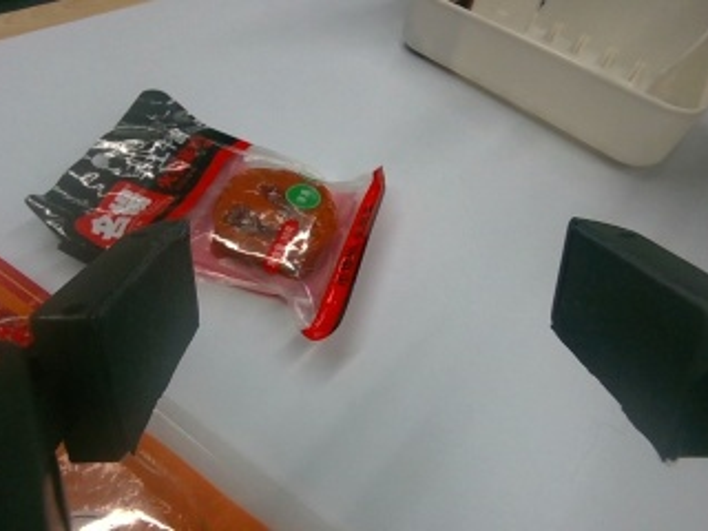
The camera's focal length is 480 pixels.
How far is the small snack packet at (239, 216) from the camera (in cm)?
23.9
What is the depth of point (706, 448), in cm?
7.2
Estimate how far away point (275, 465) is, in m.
0.18
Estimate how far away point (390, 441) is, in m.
0.19
